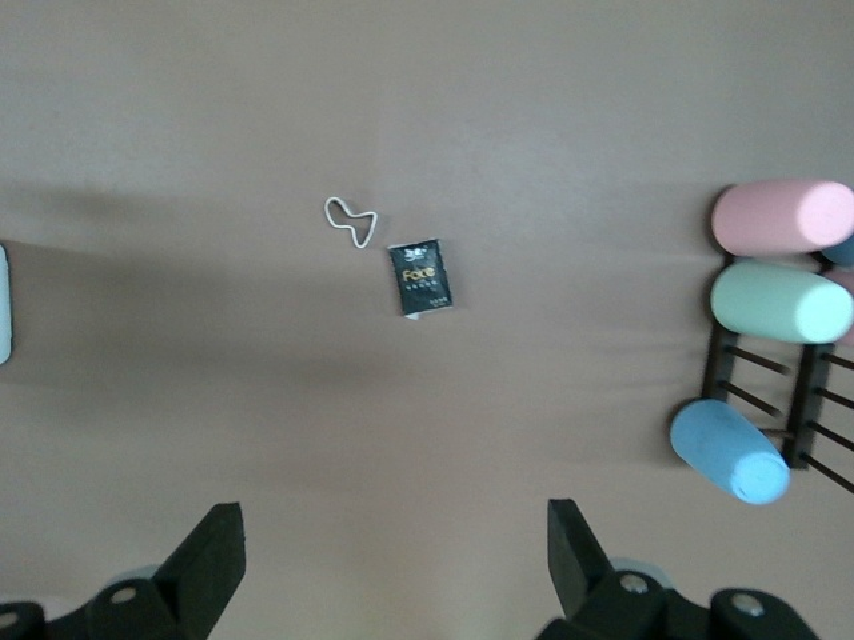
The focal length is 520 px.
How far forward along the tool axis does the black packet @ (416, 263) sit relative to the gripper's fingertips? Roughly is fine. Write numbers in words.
thirty-eight centimetres

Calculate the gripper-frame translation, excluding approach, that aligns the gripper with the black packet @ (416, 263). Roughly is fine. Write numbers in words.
right by zero centimetres / up by eight centimetres

